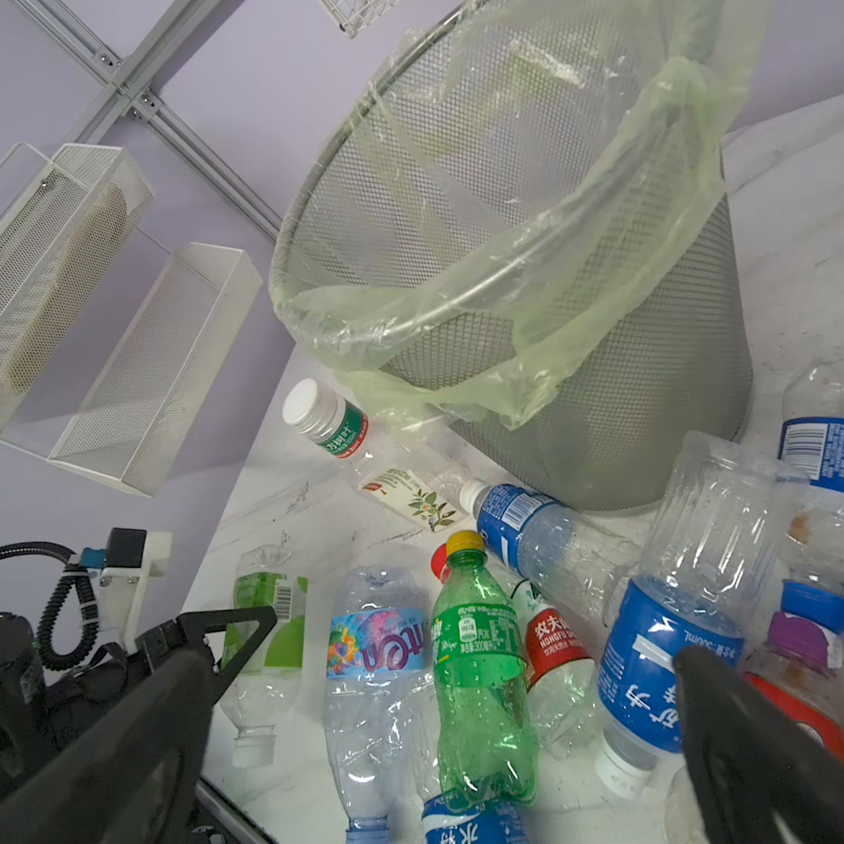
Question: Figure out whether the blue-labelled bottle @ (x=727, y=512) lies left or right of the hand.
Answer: Right

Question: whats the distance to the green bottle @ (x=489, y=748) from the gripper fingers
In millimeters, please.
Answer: Approx. 242 mm

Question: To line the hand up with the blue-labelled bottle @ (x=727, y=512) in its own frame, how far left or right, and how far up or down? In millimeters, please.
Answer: 165 mm right, 90 mm down

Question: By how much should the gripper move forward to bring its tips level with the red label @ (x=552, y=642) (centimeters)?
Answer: Approx. 16.5 cm

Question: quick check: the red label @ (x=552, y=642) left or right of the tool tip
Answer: Right

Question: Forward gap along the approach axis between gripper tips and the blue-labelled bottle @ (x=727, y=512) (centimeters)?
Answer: Approx. 15.2 cm

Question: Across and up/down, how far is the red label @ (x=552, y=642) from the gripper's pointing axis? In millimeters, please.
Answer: 83 mm right, 205 mm down

